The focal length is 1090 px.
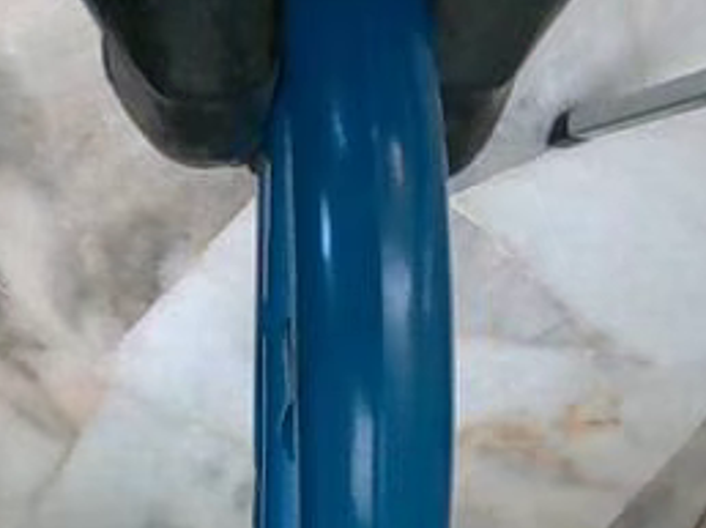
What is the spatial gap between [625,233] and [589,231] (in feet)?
0.116

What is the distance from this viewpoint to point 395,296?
6.5 centimetres

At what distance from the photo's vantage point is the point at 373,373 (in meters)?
0.065

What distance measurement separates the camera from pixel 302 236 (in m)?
0.066

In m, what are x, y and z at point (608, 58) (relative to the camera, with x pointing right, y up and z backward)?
(0.210, 0.171, -0.922)

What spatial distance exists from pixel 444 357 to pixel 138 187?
2.850 ft

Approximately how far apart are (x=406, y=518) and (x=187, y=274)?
0.916 metres

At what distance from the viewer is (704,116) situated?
38.19 inches

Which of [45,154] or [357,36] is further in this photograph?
[45,154]

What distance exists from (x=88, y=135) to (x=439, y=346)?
0.848 m

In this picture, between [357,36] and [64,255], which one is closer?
[357,36]

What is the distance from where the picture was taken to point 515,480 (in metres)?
1.186

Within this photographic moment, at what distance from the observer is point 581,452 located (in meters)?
1.178

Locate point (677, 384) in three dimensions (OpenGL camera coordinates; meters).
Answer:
(0.329, -0.122, -1.147)

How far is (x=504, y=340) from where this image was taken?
1.076 meters

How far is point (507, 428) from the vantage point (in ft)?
3.740
